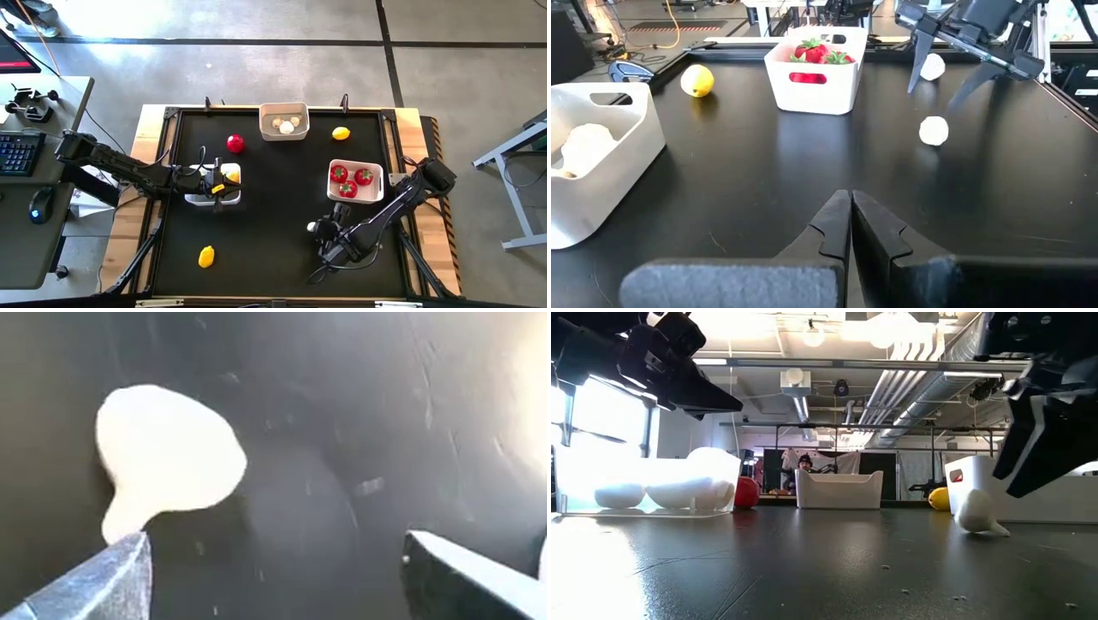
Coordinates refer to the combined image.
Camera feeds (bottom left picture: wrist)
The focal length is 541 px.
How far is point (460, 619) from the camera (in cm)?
8.3
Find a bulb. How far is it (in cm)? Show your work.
Pixel: (168, 457)
Endpoints: (131, 385), (179, 511)
Size in the image = sqrt((179 - 131)**2 + (511 - 385)**2) = 135 px
Actual size ~ 3.7 cm
Distance from the camera = focal length * actual size / size in the image = 541 * 3.7 / 135 = 14.8 cm
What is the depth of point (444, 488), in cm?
17.8
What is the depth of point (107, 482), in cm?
14.5
